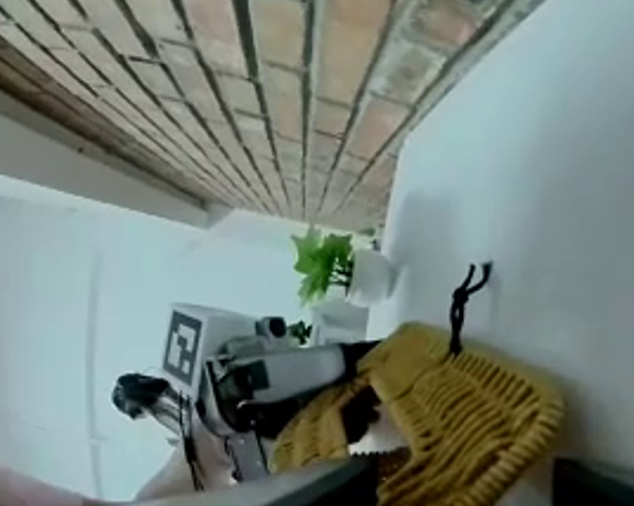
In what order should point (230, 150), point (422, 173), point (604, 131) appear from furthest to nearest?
point (230, 150), point (422, 173), point (604, 131)

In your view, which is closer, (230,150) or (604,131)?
(604,131)

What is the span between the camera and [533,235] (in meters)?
0.136

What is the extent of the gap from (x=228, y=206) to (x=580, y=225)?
6.930 ft

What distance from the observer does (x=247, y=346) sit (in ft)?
0.936

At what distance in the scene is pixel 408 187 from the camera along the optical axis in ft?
1.247

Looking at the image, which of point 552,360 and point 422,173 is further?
point 422,173

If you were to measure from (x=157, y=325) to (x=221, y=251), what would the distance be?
60.0 cm

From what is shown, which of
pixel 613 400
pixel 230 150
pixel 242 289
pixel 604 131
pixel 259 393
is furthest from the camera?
pixel 242 289

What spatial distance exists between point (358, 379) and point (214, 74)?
37.5cm

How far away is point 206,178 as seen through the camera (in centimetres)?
124.1

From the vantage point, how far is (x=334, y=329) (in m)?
1.760

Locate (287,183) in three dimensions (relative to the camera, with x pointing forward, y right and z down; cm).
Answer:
(100.2, -8.2, -18.5)

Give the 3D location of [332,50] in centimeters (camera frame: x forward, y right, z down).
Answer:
(30.0, 0.4, -17.3)

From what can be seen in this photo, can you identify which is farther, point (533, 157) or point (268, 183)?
point (268, 183)

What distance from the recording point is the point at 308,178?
86.4cm

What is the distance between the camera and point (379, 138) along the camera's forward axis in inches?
18.83

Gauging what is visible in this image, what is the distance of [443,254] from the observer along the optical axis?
0.242 metres

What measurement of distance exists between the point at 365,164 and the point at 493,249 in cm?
47.7

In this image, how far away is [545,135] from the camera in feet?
0.454

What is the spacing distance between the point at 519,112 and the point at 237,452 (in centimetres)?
29.8

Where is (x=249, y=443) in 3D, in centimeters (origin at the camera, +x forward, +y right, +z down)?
(25.5, -5.6, 13.6)

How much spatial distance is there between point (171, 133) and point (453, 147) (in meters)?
0.629
